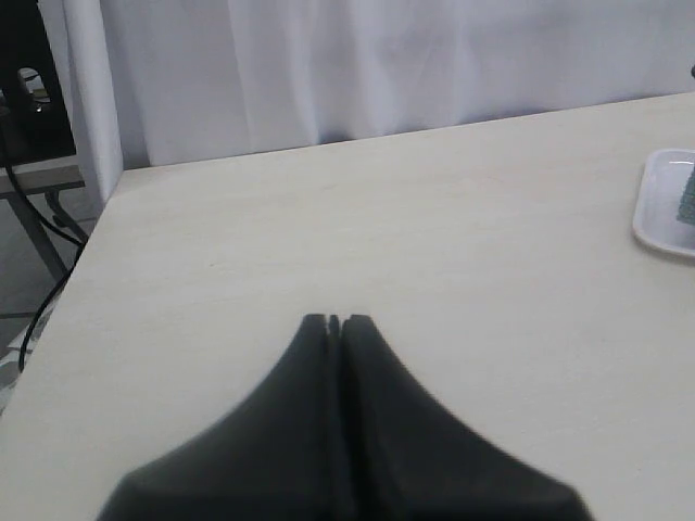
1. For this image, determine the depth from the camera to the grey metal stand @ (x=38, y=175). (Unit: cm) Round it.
Somewhere near 71 cm.
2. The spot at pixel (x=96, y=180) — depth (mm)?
Close to 631 mm.
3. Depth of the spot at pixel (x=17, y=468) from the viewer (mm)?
330 mm from the camera.
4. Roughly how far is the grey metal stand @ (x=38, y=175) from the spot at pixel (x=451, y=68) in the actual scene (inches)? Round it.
Roughly 22 in.
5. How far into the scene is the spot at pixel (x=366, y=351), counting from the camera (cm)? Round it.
Its depth is about 10 cm.
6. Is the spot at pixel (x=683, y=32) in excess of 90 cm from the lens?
Nope.
